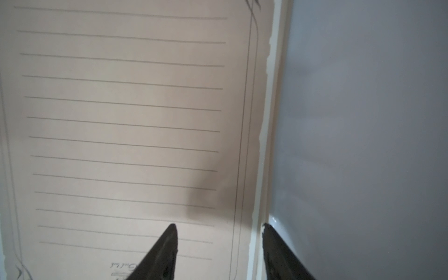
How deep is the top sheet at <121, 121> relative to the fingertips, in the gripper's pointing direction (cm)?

3

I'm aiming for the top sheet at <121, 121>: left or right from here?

left

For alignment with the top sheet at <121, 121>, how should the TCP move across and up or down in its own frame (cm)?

6 left; 5 up

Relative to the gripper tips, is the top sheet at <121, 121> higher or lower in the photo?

higher

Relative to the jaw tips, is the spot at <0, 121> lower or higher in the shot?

higher

